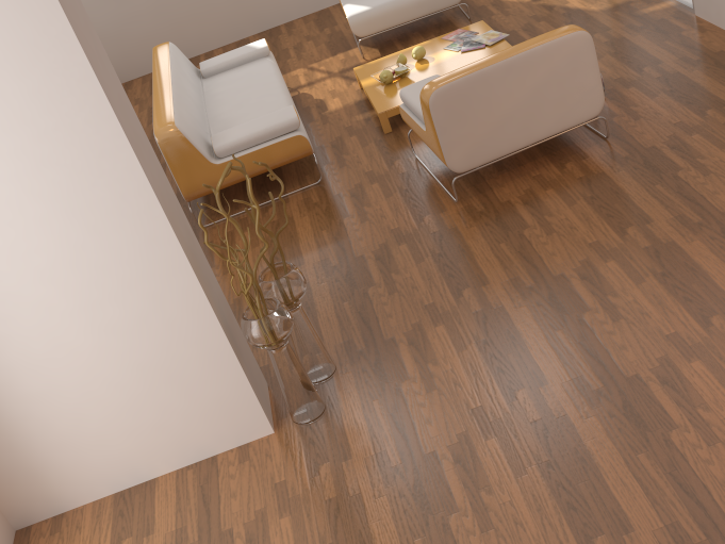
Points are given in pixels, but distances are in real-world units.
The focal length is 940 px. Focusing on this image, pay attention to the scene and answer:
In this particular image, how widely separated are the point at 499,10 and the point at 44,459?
5.14 meters

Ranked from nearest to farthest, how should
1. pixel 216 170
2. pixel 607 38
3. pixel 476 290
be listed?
pixel 476 290, pixel 216 170, pixel 607 38

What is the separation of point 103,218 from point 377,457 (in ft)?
4.31

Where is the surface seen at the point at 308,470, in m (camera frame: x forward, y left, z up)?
(3.60, 0.21, -0.76)

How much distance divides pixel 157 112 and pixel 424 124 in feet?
5.51

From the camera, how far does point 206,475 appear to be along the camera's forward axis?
377 cm

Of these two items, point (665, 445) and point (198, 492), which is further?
point (198, 492)

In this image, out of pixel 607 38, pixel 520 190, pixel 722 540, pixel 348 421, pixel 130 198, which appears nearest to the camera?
pixel 722 540

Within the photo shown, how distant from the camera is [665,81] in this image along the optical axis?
541cm

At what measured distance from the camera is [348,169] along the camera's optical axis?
5782 mm

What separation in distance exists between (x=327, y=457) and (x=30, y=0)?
190cm

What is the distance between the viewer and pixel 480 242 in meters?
4.58

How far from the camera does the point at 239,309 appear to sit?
4.79m

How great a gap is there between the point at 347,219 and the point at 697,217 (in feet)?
6.25

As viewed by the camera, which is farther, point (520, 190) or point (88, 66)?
point (520, 190)

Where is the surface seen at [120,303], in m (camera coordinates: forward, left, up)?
(3.47, 0.88, -0.12)

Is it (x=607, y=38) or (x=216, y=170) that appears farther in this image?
(x=607, y=38)

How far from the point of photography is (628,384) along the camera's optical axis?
135 inches

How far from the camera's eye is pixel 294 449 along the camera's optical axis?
3.73 metres

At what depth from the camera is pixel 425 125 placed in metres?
4.93

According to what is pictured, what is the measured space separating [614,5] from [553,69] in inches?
89.7

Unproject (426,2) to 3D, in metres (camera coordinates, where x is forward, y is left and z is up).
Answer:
(7.24, -0.49, 2.06)

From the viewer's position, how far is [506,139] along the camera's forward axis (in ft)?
15.9
